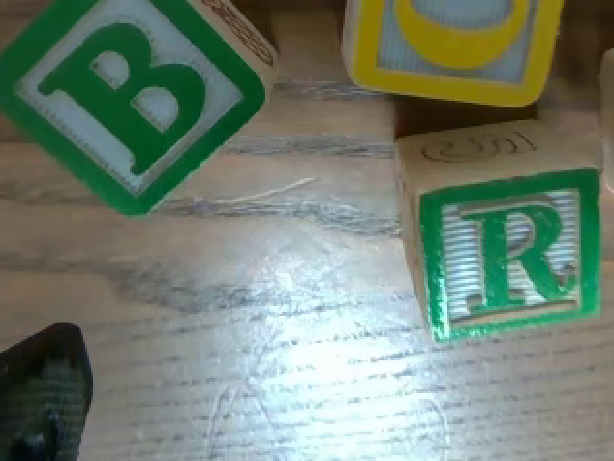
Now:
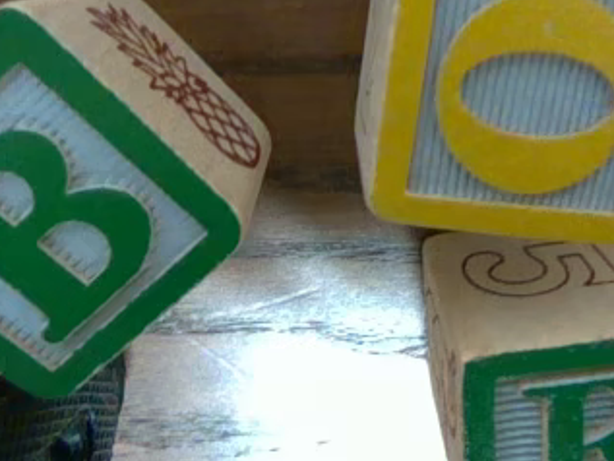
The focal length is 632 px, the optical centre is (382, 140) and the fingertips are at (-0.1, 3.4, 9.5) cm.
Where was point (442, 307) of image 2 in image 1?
[407, 173]
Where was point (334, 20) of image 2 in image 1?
out of view
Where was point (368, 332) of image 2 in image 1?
[355, 215]
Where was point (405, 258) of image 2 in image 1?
[382, 154]
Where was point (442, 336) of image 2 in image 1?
[407, 192]
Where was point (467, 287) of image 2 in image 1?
[425, 160]
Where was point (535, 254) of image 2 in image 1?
[476, 141]
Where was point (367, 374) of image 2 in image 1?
[354, 249]
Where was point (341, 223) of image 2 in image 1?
[332, 127]
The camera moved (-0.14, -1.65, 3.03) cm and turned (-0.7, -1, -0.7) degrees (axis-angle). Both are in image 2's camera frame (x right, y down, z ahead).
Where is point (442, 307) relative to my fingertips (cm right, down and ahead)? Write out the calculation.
Same point in image 1: (407, 173)
Lens distortion: small
Without the rotation = (407, 173) rotated by (0.7, 1, 0.7) degrees = (418, 166)
Disparity in y = 166 - 307 = -141 px
Pixels from centre = 166 - 140 = 26 px
Depth = (focal length * move down - pixels from centre * move ahead) / disparity = (632 * (-1.65) - 26 * 3.03) / (-141) = (-1042.8 - 78.78) / (-141) = -1121.58 / (-141) = 8.0 cm
Right of the camera = (x - centre x) * depth / focal length = (442 - 382) * 8.0 / 632 = 0.8 cm
Down from the camera = (y - centre y) * depth / focal length = (307 - 140) * 8.0 / 632 = 2.1 cm
From the fingertips = (right, down, depth) - fingertips = (0.8, 2.1, 8.0) - (-0.1, 3.4, 9.5) = (0.9, -1.3, -1.5) cm
Between the fingers? no
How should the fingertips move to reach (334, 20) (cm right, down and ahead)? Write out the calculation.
Same point in image 1: out of view, so can't triangulate
Estimated depth: about 8.5 cm
Right of the camera = (x - centre x) * depth / focal length = (334 - 382) * 8.5 / 632 = -0.6 cm
Down from the camera = (y - centre y) * depth / focal length = (20 - 140) * 8.5 / 632 = -1.6 cm
From the fingertips = (right, down, depth) - fingertips = (-0.6, -1.6, 8.5) - (-0.1, 3.4, 9.5) = (-0.5, -5.0, -1.0) cm
Between the fingers? no
